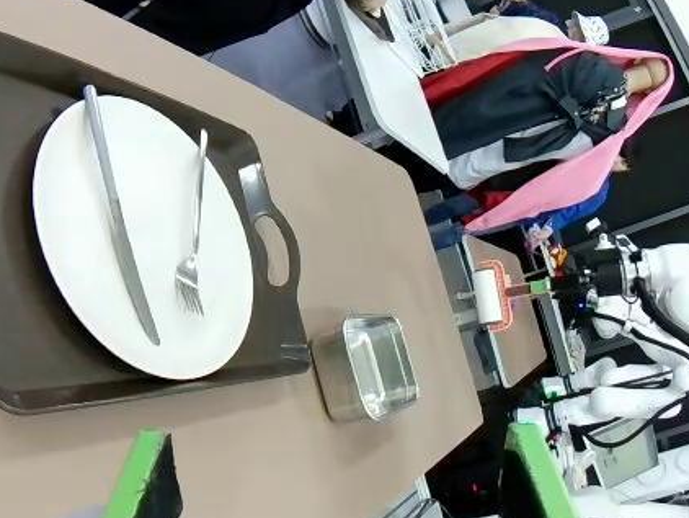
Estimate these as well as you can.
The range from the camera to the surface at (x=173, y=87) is 24.3 inches.
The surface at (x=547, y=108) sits 77.1 inches from the camera.
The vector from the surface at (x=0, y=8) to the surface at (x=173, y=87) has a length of 9.0 inches.
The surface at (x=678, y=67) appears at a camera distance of 156.0 inches.
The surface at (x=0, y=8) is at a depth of 16.5 inches.
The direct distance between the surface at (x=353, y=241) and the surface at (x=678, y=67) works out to 167.7 inches.
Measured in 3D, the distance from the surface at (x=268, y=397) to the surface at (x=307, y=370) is 3.5 inches.
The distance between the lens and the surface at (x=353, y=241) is 36.1 inches.
